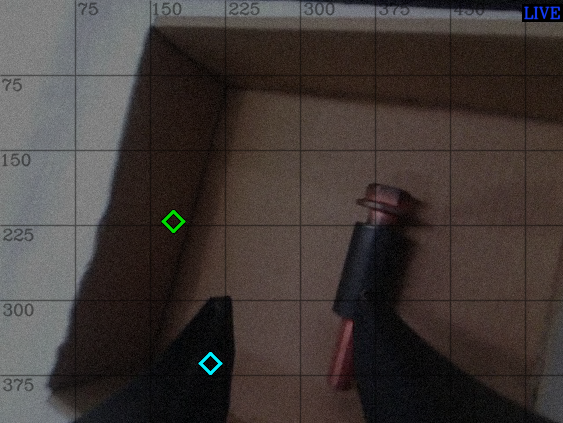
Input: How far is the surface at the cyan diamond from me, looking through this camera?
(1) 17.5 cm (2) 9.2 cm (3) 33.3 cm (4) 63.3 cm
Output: 2
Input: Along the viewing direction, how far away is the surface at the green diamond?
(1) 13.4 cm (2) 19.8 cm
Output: 2
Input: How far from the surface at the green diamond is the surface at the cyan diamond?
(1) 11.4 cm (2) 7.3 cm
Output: 1
